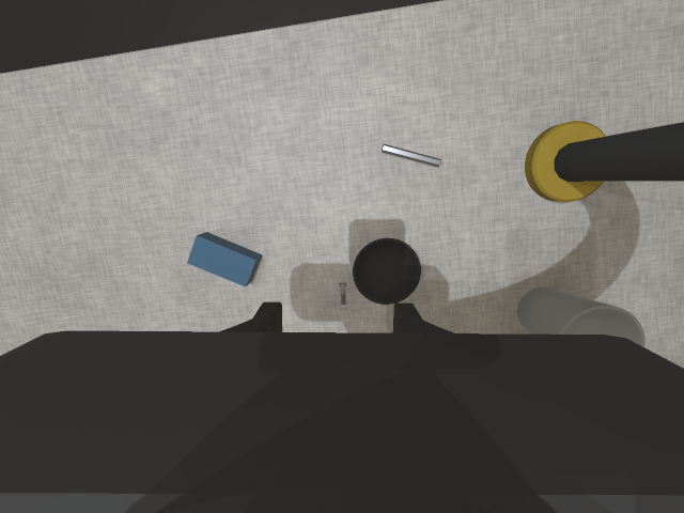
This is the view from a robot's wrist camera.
1. Before grasping the cup, does the gripper need to go left? (Y/N)
N
2. Before grasping the block, does the gripper need to go left? (Y/N)
Y
3. Before grasping the bowl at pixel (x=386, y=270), does the gripper need to go left? (Y/N)
N
4. Before grasping the driver bit, does the gripper need to go left? (Y/N)
N
5. Before grasping the spot at pixel (x=401, y=129), does the gripper need to go left? (Y/N)
N
6. Before grasping the spot at pixel (x=395, y=26), does the gripper need to go left? (Y/N)
N
7. from the fingertips, is the bolt under 64 cm away
(Y/N)
Y
